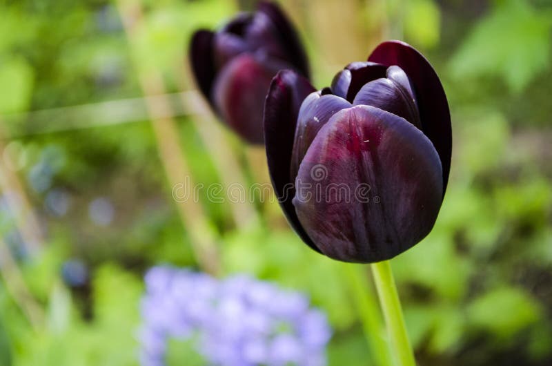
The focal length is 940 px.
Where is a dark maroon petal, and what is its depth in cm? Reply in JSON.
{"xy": [283, 139], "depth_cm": 26.8}
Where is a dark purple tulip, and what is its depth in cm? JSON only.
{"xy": [361, 155], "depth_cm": 25.4}
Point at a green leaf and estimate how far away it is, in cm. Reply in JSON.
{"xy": [504, 311], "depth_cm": 52.5}
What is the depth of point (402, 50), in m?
0.26
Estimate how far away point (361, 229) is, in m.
0.26
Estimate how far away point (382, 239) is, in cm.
25.9
